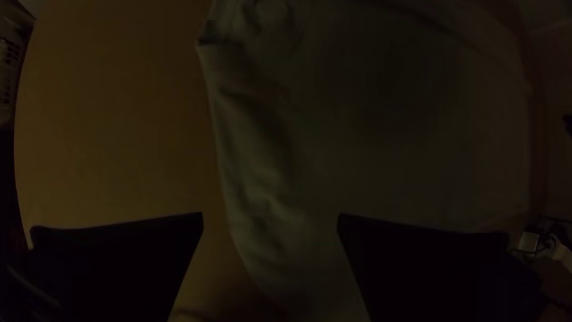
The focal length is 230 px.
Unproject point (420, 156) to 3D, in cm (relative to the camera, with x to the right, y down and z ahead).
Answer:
(14.0, -0.5, 21.0)

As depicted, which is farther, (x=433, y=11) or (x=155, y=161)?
(x=433, y=11)

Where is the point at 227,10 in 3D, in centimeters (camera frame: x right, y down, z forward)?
(-5.3, -14.2, 17.7)

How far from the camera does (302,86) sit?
0.608 feet

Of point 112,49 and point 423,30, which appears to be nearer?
point 112,49

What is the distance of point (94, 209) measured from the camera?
6.05 inches

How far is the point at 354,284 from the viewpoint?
0.664 feet

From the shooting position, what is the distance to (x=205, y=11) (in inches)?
6.78

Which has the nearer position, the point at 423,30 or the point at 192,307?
the point at 192,307

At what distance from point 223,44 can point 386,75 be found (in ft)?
0.508

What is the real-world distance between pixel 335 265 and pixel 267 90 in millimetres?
167

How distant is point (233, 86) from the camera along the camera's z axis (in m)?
0.169

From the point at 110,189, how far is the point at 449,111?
365 millimetres

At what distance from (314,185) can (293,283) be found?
9.3cm

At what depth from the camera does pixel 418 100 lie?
0.685 ft

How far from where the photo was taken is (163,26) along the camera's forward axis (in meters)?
0.164

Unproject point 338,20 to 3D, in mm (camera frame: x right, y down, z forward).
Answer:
(53, -137, 191)

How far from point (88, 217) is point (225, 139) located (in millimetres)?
158

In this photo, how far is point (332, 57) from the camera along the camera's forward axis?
0.191 metres

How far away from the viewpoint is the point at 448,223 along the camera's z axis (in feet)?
0.730
